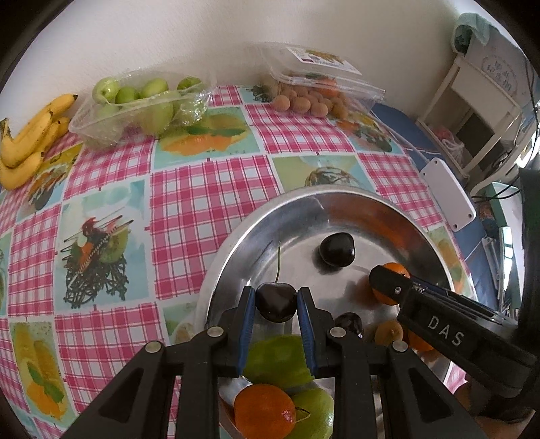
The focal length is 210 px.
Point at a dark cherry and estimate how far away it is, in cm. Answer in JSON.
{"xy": [276, 301], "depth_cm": 11.6}
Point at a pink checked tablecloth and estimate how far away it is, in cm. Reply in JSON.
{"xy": [203, 181], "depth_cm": 17.8}
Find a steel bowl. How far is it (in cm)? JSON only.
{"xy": [303, 199], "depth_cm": 15.3}
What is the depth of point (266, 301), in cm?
11.7
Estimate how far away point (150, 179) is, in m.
0.169
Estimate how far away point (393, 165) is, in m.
0.253
